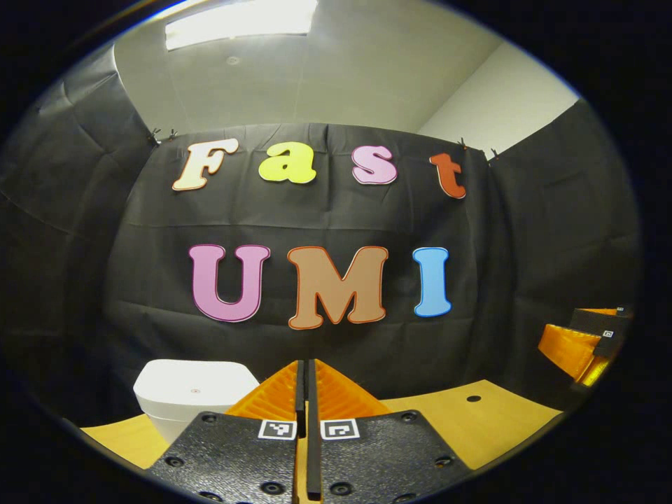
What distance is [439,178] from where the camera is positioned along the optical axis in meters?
0.783

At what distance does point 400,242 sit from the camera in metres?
0.745

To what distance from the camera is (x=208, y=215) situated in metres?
0.711

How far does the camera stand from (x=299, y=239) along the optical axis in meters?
0.730

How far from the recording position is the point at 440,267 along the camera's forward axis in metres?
0.716

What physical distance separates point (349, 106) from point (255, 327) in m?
2.050

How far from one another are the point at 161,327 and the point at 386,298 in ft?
2.745

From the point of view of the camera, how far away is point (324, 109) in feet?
5.386

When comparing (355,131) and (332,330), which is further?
(355,131)

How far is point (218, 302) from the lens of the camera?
65.3cm

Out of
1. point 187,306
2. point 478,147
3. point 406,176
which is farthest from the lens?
point 478,147

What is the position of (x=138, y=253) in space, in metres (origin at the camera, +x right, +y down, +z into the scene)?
(-0.772, 0.005, 0.615)

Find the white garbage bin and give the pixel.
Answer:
(195, 398)

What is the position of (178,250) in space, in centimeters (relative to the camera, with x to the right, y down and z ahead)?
(-57.6, -0.9, 66.8)

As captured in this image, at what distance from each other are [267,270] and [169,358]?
57.4cm

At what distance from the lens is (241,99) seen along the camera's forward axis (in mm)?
1404

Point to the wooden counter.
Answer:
(477, 420)

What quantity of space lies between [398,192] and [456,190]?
251mm
